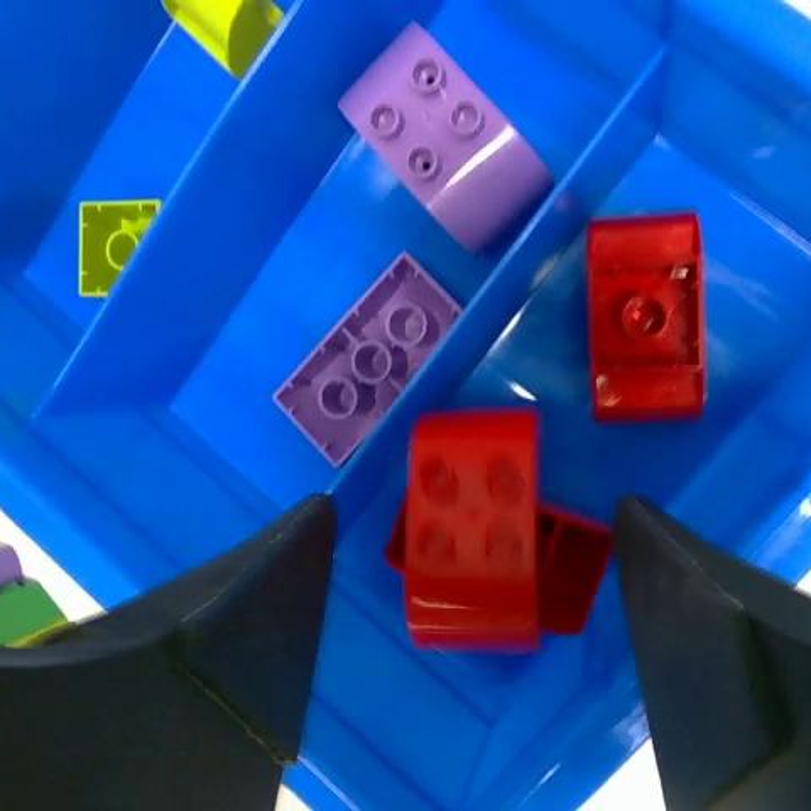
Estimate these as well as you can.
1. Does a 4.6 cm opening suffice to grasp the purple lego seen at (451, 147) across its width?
Yep
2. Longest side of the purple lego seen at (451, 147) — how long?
5.7 cm
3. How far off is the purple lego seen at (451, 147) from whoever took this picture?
17.8 cm
